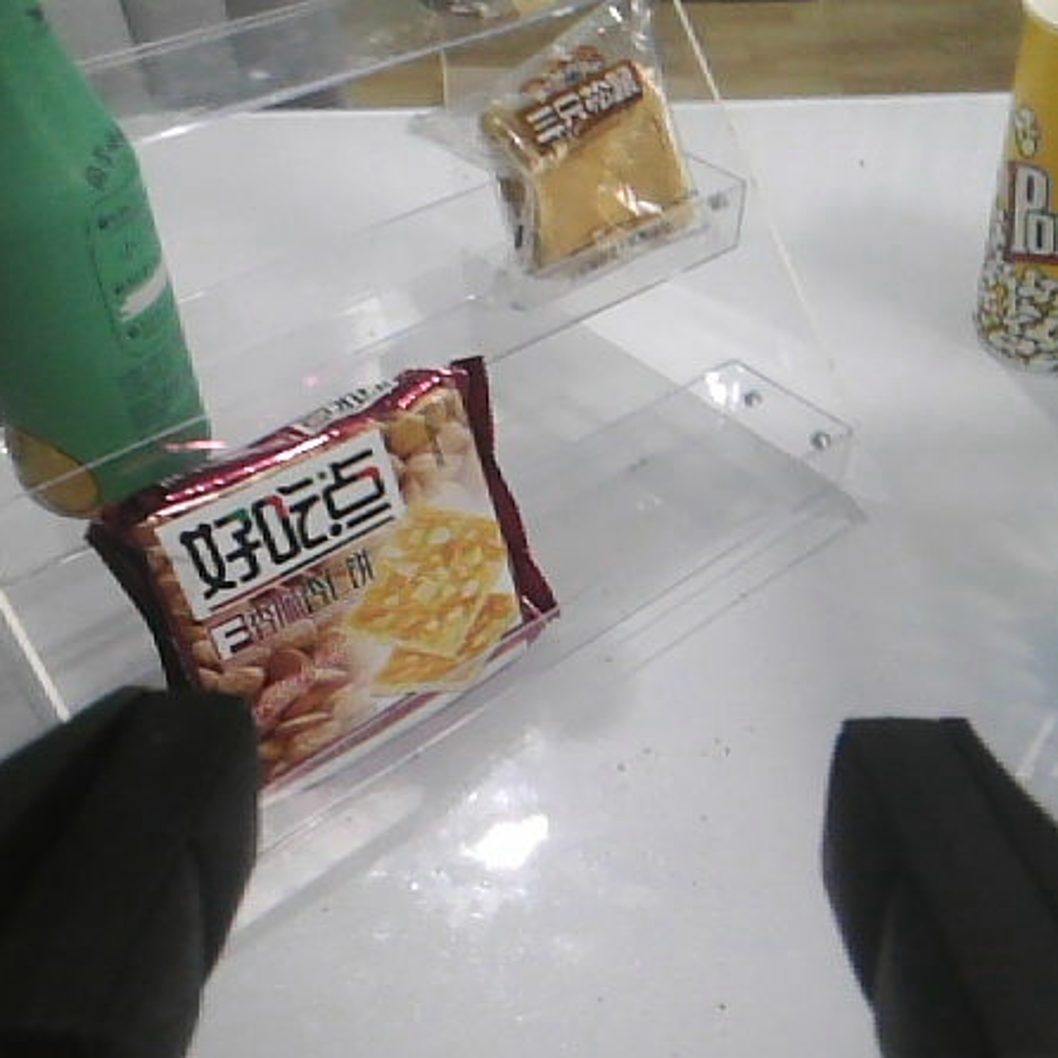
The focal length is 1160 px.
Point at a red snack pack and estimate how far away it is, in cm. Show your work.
Position in the image: (335, 577)
Opposite edges: (161, 660), (511, 495)
Span in the image = sqrt((511 - 161)^2 + (660 - 495)^2) = 387 px
True span ≈ 13.9 cm
Distance = focal length * true span / span in the image = 1160 * 13.9 / 387 = 41.7 cm
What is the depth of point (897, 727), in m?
0.107
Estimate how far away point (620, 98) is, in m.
0.472
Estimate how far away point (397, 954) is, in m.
0.387
